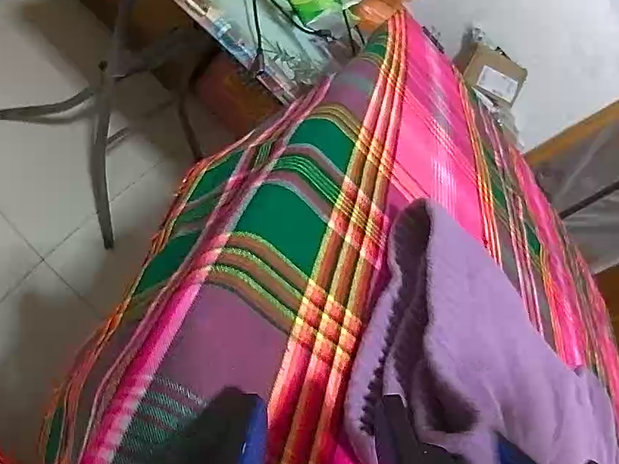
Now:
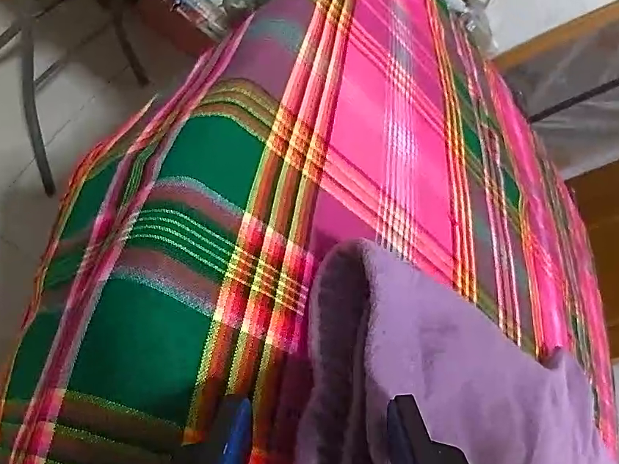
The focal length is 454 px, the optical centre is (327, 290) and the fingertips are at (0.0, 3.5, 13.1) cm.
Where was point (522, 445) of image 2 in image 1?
[552, 419]
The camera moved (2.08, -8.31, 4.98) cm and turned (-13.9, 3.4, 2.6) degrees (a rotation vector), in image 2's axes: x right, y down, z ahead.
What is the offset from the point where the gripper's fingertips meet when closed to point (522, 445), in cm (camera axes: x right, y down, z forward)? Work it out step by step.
Match in image 1: (552, 419)
Lens distortion: large, but it mostly cancels out here
With the camera's turn undone = (552, 419) rotated by (13.9, -3.4, -2.6) degrees = (515, 295)
Disparity in y = 295 - 445 = -150 px
Pixels from centre = 295 - 290 = 5 px
Depth = (focal length * move down - pixels from centre * move ahead) / disparity = (454 * (-8.31) - 5 * 4.98) / (-150) = (-3772.74 - 24.9) / (-150) = -3797.64 / (-150) = 25.3 cm
Right of the camera ≈ 12.2 cm
Down from the camera ≈ 9.7 cm
Offset = (right, down, depth) - fingertips = (12.2, 9.7, 25.3) - (0.0, 3.5, 13.1) = (12.2, 6.2, 12.2) cm
Between the fingers? no
